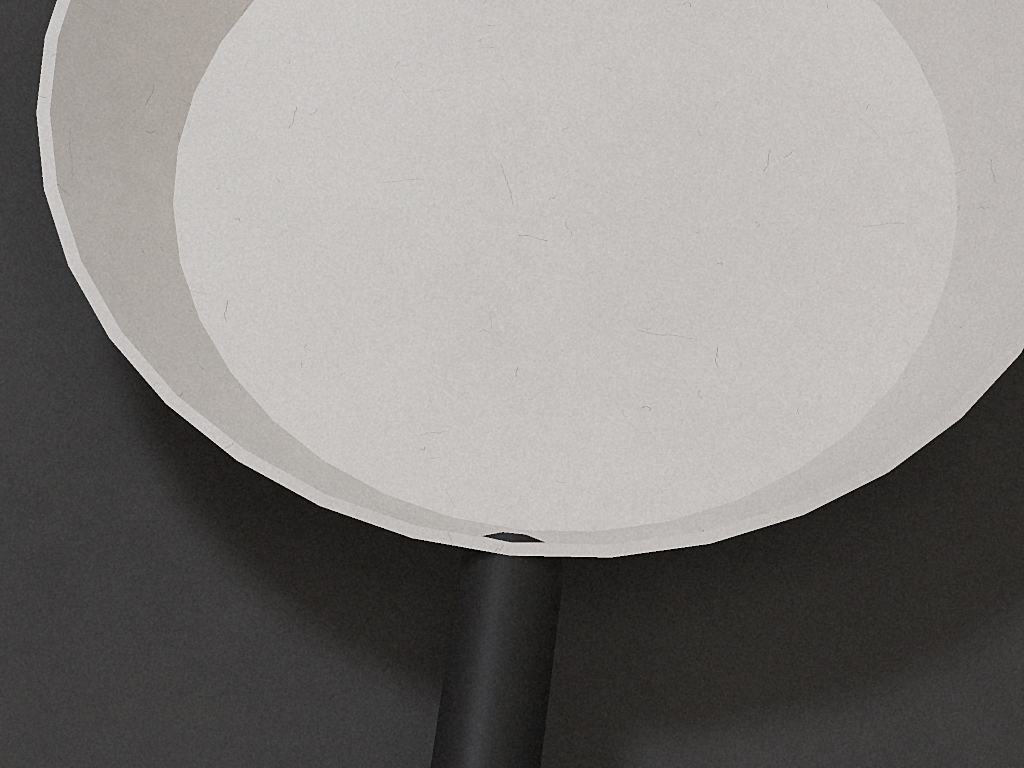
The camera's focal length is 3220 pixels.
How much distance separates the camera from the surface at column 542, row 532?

71.2 cm.

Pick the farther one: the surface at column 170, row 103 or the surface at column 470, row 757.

The surface at column 170, row 103.

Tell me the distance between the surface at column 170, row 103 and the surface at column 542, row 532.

14.5 cm.

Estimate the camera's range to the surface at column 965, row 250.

75.1 cm.

